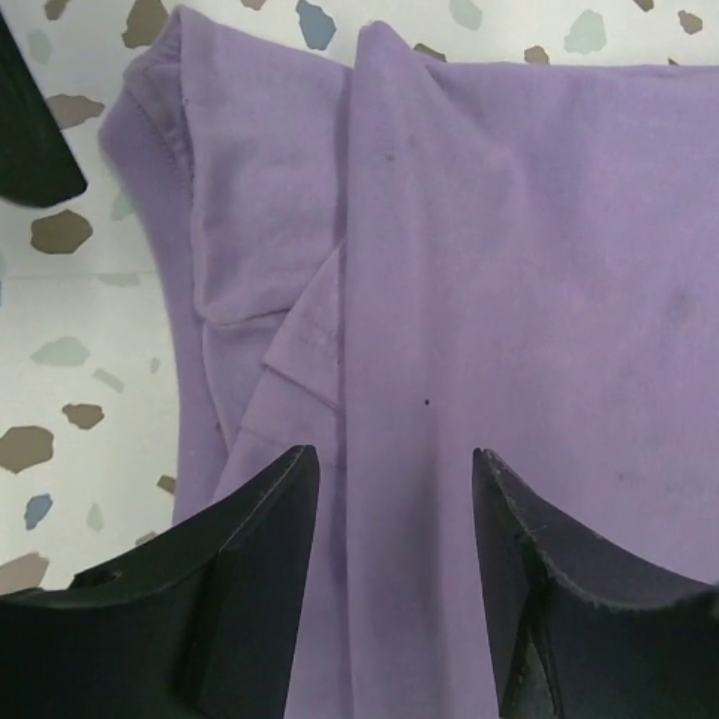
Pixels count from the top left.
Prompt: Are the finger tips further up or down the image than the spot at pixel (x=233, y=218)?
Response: down

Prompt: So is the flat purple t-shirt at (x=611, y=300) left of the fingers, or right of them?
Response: right

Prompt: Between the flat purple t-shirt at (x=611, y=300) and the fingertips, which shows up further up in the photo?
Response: the flat purple t-shirt at (x=611, y=300)

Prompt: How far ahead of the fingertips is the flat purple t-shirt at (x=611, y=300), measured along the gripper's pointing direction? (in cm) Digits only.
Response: 6.3

